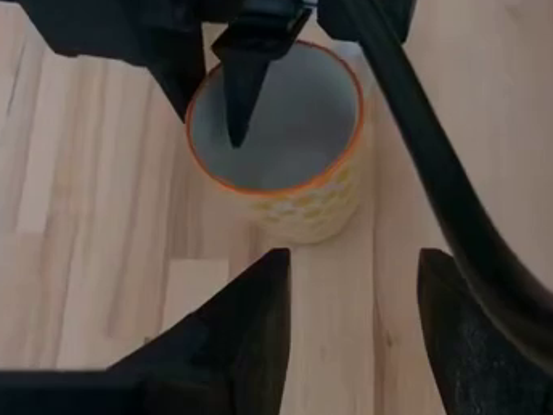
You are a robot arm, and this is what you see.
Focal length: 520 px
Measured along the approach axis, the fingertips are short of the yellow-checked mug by 17.1 cm.
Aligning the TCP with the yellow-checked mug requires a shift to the left.
